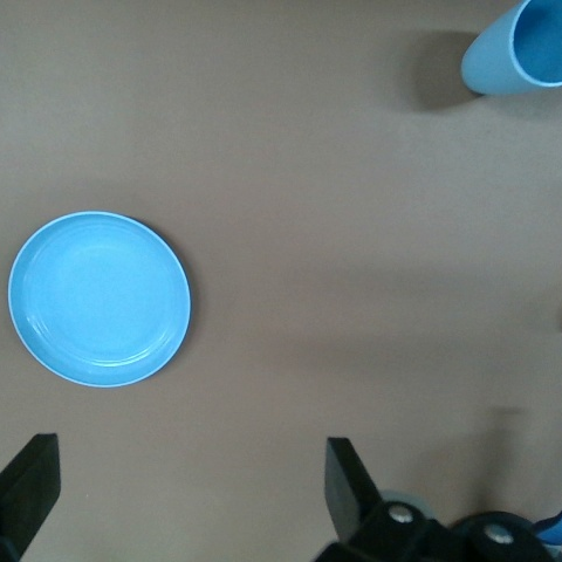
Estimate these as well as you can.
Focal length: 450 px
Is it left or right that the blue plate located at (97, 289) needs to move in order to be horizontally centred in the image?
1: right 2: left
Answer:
1
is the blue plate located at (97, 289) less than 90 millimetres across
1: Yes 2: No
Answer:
2
